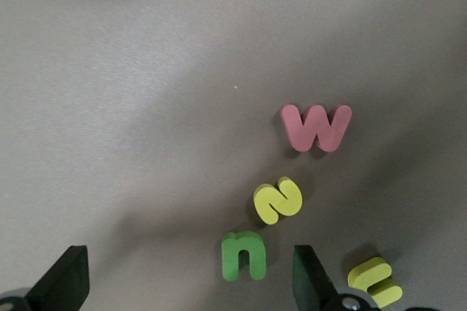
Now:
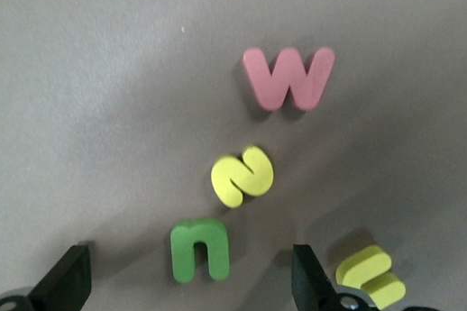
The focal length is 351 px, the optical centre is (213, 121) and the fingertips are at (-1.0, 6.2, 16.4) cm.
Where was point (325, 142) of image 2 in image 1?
[342, 176]
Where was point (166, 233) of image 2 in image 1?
[218, 243]
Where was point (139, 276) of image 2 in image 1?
[196, 275]
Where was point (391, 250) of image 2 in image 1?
[392, 261]
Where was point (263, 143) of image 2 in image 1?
[295, 176]
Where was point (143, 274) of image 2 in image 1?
[199, 273]
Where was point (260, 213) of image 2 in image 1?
[290, 229]
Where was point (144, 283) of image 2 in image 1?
[200, 280]
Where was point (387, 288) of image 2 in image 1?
[387, 290]
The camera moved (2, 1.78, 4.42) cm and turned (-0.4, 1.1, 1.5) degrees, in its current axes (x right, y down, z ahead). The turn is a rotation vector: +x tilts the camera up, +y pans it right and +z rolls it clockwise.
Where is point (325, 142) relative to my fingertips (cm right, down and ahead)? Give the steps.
Same point in image 1: (342, 176)
Lens distortion: small
Corrected for the turn = (342, 176) rotated by (0.4, -1.1, -1.5) degrees = (336, 170)
Shift in y = 170 − 142 = 28 px
Pixels from centre = 170 − 121 = 49 px
Depth = (focal length × move down − pixels from centre × move ahead) / shift = (351 × 1.78 − 49 × 4.42) / 28 = (624.78 − 216.58) / 28 = 408.2 / 28 = 14.6 cm
Right of the camera = (x − centre x) × depth / focal length = (325 − 213) × 14.6 / 351 = 4.7 cm
Down from the camera = (y − centre y) × depth / focal length = (142 − 121) × 14.6 / 351 = 0.9 cm
Offset = (right, down, depth) − fingertips = (4.7, 0.9, 14.6) − (-1.0, 6.2, 16.4) = (5.7, -5.3, -1.8) cm
Would closing now pinch that exact spot? no
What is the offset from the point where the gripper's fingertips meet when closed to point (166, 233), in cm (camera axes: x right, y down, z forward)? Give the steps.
Same point in image 1: (218, 243)
Lens distortion: small
Corrected for the turn = (218, 243) rotated by (0.4, -1.1, -1.5) degrees = (214, 240)
Shift in x = 214 − 166 = 48 px
Pixels from centre = 214 − 213 = 1 px
Depth = (focal length × move right − pixels from centre × move ahead) / shift = (351 × 2 − 1 × 4.42) / 48 = (702 − 4.42) / 48 = 697.58 / 48 = 14.5 cm
Right of the camera = (x − centre x) × depth / focal length = (166 − 213) × 14.5 / 351 = -1.9 cm
Down from the camera = (y − centre y) × depth / focal length = (233 − 121) × 14.5 / 351 = 4.6 cm
Offset = (right, down, depth) − fingertips = (-1.9, 4.6, 14.5) − (-1.0, 6.2, 16.4) = (-0.9, -1.6, -1.9) cm
Would closing now pinch that exact spot? maybe
